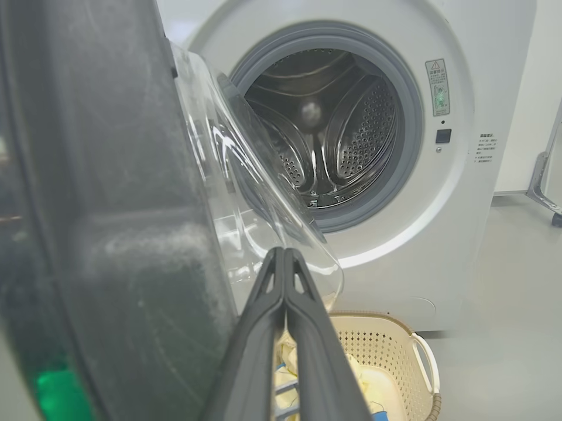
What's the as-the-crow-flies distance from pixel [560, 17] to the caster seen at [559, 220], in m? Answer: 0.661 metres.
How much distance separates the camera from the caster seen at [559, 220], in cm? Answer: 100.5 centimetres.
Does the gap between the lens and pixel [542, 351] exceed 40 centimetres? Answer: Yes.
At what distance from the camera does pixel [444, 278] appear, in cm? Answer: 56.9 centimetres.
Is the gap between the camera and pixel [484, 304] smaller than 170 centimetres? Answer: Yes.
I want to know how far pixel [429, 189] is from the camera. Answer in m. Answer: 0.510 metres.
